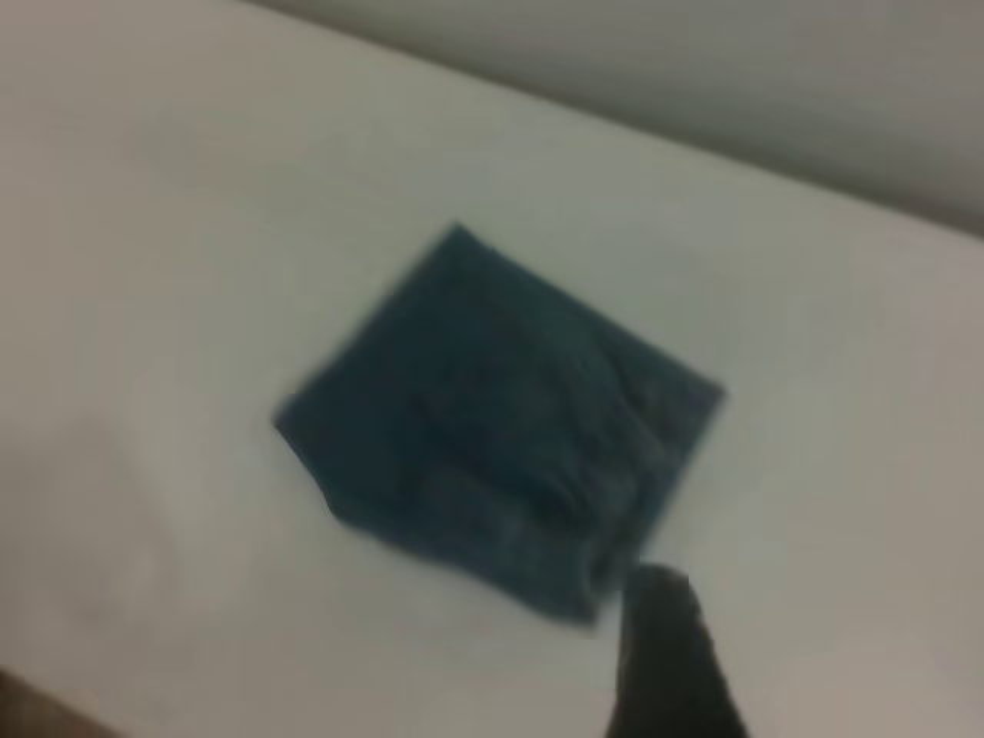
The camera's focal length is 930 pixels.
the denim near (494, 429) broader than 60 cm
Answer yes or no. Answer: no
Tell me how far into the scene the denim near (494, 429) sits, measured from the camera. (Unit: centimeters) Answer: about 65.6 cm
